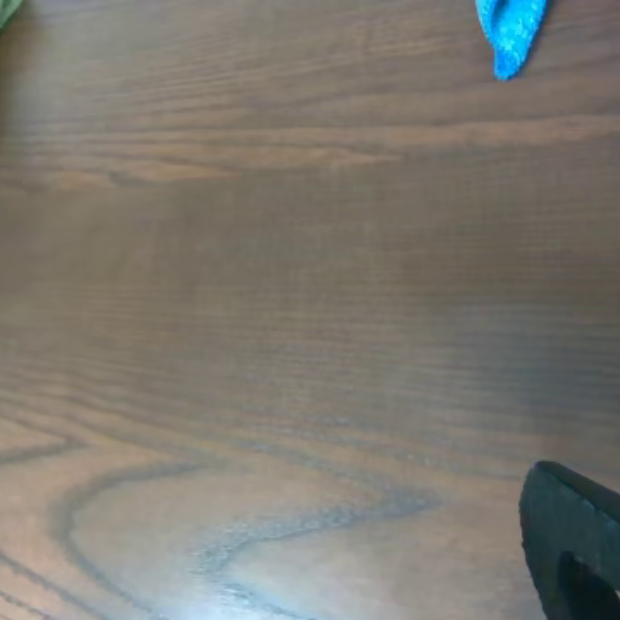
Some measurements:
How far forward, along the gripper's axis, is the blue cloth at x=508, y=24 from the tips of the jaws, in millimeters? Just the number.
261
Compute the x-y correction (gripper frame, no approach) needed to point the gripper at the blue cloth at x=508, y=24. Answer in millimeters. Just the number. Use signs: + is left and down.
-143, -86
